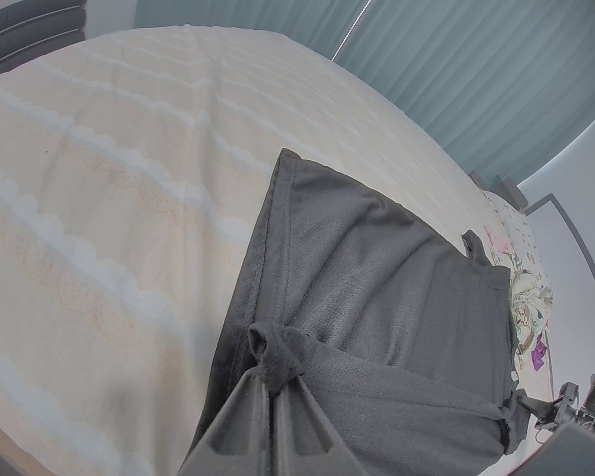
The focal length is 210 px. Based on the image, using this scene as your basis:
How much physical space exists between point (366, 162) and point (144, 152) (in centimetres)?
28.7

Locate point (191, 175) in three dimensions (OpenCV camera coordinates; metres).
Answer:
(-0.077, -0.048, 0.145)

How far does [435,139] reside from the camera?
4.605 feet

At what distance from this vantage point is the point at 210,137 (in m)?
0.18

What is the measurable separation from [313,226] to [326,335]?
0.08 metres

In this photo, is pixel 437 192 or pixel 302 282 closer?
pixel 302 282

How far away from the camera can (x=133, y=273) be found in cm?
9.5

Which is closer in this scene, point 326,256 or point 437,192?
point 326,256

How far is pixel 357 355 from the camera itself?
0.13 metres

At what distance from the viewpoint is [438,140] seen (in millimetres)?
1403

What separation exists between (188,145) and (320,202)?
12.4cm

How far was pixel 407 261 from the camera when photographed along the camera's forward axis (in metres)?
0.22

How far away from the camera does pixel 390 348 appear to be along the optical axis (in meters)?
0.14

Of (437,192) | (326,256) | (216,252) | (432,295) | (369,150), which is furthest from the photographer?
(437,192)

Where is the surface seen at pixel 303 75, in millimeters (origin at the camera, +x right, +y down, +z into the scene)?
(24, -395, 460)

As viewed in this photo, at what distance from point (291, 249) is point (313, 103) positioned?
12.50 inches

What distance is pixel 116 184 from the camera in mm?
113

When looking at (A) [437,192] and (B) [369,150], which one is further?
(A) [437,192]

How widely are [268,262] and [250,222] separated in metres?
0.04

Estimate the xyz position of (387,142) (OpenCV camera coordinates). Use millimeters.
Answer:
(196, -206, 439)

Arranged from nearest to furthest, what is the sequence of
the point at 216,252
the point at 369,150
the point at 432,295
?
the point at 216,252 → the point at 432,295 → the point at 369,150

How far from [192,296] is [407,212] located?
0.27m

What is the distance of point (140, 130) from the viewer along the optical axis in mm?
147
